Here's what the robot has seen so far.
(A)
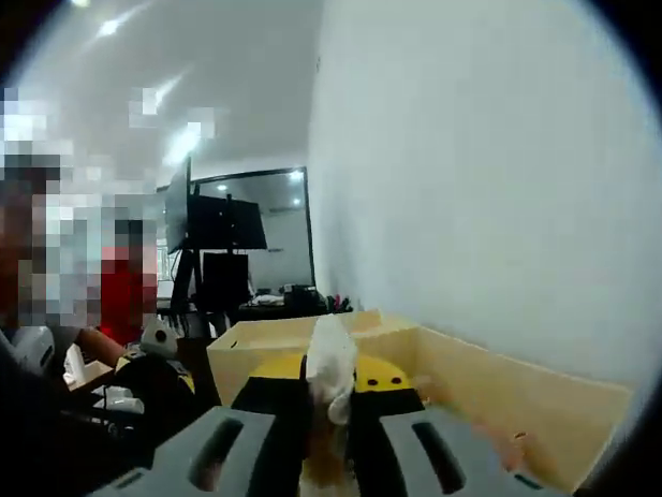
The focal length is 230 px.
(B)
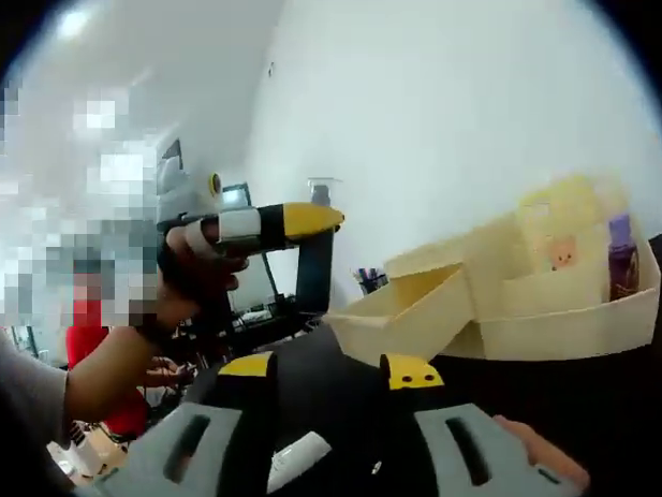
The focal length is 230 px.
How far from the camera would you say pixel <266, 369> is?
About 8.7 cm
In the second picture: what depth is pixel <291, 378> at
About 35.9 cm
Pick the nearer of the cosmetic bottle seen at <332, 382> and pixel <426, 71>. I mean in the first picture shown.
The cosmetic bottle seen at <332, 382>
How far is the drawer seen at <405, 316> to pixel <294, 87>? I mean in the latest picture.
About 122.7 cm
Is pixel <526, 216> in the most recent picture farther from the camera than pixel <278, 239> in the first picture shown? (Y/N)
N
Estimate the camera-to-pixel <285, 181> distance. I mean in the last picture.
About 138.2 cm
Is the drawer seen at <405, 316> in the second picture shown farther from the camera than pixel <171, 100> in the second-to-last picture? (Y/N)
N
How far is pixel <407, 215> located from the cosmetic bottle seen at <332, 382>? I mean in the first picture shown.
About 34.1 cm
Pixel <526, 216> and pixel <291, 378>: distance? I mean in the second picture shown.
About 44.5 cm
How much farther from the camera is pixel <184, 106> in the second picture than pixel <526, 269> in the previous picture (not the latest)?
106.2 cm
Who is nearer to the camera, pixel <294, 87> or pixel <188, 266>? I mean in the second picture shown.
Pixel <188, 266>
